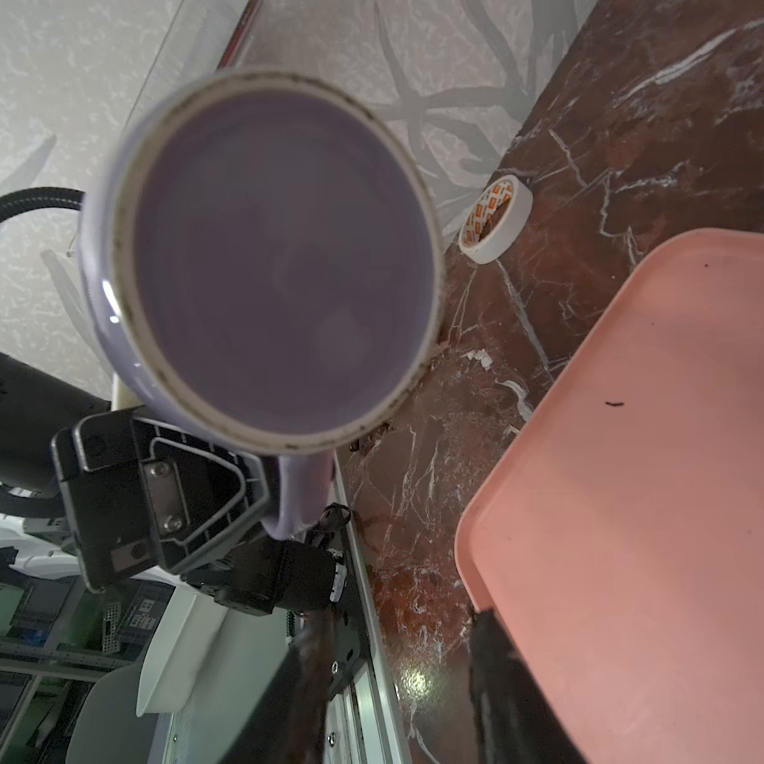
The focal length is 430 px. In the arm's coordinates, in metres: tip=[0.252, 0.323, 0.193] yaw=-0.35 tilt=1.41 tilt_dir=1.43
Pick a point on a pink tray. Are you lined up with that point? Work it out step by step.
Pink tray: pixel (739, 550)
Where the gripper would land if lowered straight down: (754, 739)
Gap right in the image ≈ 0.030 m (as if seen from straight overhead; perspective puts the point's pixel left of the landing spot)
Gap up in the image ≈ 0.060 m
Image right, in the arm's axes = (cos(yaw), sin(yaw)) = (cos(-0.35), sin(-0.35)) = (0.939, -0.343)
Image up, in the arm's axes = (-sin(yaw), cos(yaw)) = (0.343, 0.939)
Move = gap right · image right + gap up · image up = 0.030 · (0.939, -0.343) + 0.060 · (0.343, 0.939) = (0.049, 0.046) m
Goal = tip + move = (0.252, 0.323) + (0.049, 0.046) = (0.301, 0.369) m
Distance to move = √(0.049² + 0.046²) = 0.067 m
Lined up (within 0.02 m)? 0.067 ≥ 0.02, so no
